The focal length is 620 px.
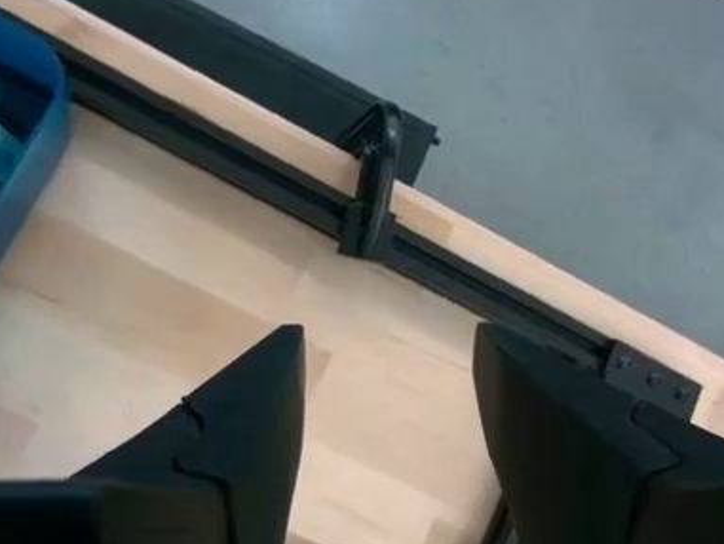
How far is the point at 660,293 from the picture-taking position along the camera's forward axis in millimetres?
1346

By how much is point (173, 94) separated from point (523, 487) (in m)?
0.264

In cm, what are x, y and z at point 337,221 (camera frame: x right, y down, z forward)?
(-1.2, -2.5, 30.4)

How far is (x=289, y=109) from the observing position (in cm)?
64.8

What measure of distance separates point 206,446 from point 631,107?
1471 mm

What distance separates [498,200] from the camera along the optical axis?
1264 millimetres

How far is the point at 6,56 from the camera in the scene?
256 millimetres

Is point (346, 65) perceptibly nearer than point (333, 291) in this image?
No

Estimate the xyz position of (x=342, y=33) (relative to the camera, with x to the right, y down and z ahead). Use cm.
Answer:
(-3.8, -46.8, 119.7)

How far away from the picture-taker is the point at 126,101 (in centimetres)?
28.0

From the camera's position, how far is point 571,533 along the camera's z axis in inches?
2.91

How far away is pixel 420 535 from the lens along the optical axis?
12.80 inches

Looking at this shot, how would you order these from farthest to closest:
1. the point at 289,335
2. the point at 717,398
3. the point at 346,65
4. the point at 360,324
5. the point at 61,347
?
the point at 346,65, the point at 717,398, the point at 360,324, the point at 61,347, the point at 289,335

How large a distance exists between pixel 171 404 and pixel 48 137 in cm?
13.4

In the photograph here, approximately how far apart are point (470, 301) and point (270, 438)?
0.257m

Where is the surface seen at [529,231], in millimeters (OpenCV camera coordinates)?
(341, -85, 1278)

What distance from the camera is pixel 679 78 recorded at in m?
1.388

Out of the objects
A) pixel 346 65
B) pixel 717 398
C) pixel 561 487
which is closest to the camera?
pixel 561 487

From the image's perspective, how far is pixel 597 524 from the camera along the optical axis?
6.8 centimetres

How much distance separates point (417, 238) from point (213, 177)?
0.106m

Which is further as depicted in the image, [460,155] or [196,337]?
[460,155]

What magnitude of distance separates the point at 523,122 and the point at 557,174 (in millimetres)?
129

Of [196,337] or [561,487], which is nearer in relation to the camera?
[561,487]
